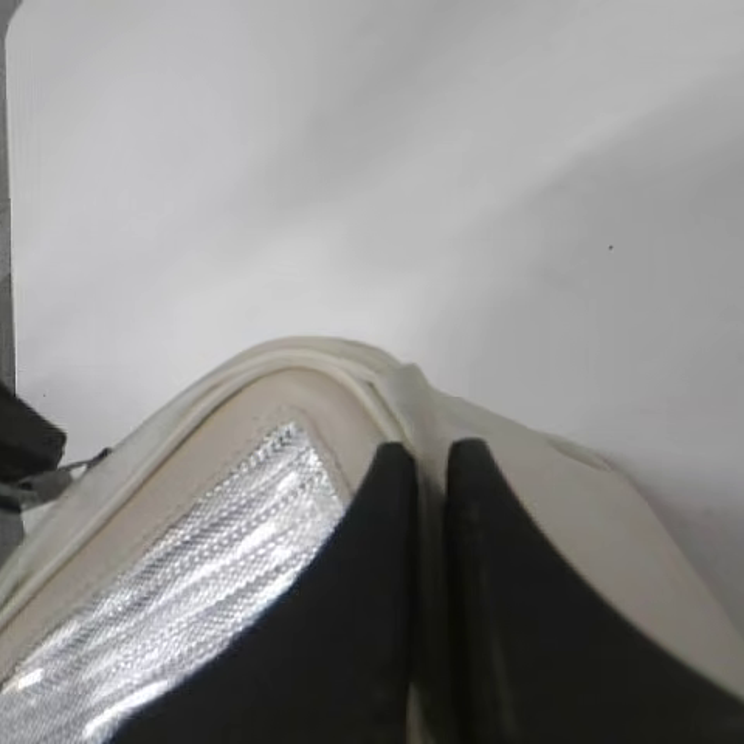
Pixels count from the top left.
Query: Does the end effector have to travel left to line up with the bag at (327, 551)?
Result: yes
